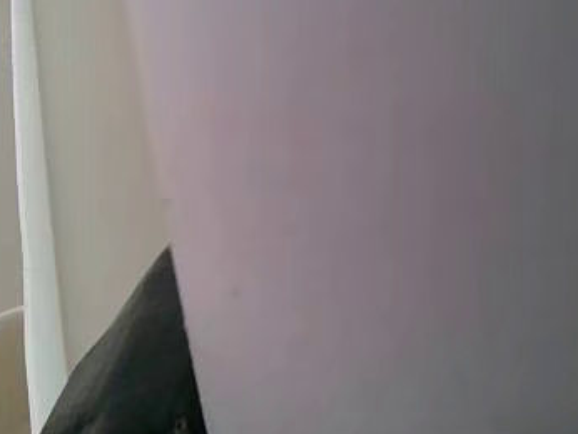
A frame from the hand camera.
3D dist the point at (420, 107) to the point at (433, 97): 0.1 cm
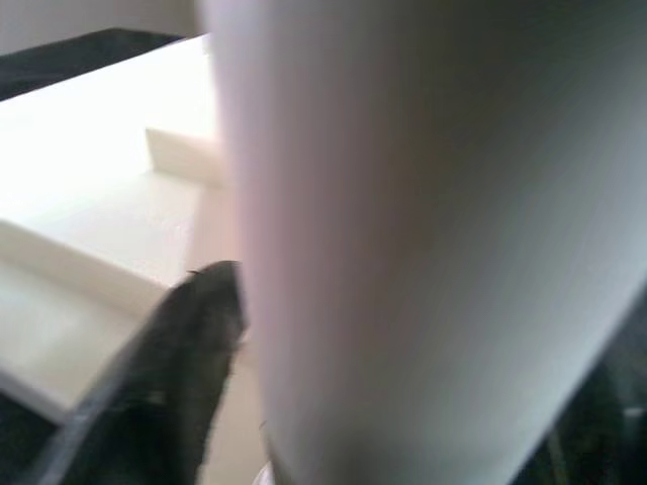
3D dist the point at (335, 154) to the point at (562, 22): 2.5 cm
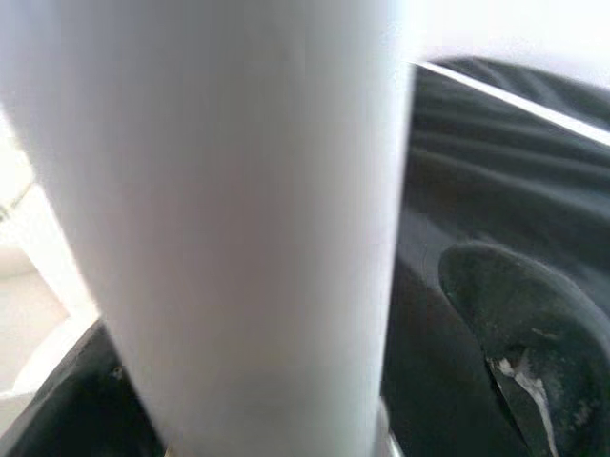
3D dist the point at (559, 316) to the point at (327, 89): 5.2 cm
